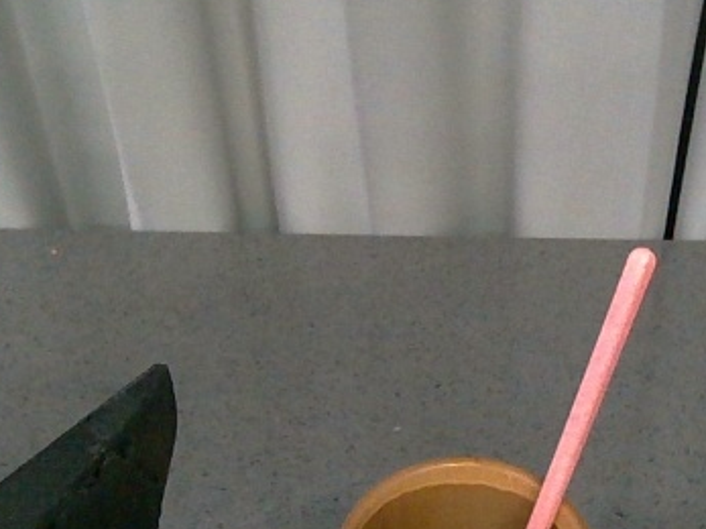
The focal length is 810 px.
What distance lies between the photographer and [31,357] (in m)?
0.569

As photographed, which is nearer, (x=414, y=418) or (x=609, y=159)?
(x=414, y=418)

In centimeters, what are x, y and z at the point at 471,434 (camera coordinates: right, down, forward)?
(6.9, 9.8, 47.4)

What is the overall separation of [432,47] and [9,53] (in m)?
0.336

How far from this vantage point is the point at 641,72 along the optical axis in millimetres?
555

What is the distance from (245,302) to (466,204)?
0.204 metres

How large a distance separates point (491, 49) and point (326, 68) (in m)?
0.123

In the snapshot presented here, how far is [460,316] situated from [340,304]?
88mm

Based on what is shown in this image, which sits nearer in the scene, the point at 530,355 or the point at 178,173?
the point at 530,355

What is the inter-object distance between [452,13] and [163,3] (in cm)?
20.6

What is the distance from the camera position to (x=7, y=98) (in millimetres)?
665

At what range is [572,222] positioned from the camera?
2.125ft

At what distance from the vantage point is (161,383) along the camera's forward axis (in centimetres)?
10.1

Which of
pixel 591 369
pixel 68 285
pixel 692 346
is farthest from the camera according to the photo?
pixel 68 285

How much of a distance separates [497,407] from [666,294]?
0.591ft

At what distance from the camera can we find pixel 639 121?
0.579 metres

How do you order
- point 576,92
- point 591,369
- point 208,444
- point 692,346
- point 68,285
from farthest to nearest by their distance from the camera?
point 68,285 → point 576,92 → point 692,346 → point 208,444 → point 591,369

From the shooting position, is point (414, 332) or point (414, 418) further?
point (414, 332)

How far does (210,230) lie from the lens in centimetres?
70.4

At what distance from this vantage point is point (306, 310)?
59.2 cm

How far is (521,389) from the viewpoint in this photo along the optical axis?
1.651 ft

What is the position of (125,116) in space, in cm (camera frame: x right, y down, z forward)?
(-17.4, -11.4, 63.1)

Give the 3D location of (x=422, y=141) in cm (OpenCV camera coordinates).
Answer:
(5.4, -9.7, 62.9)
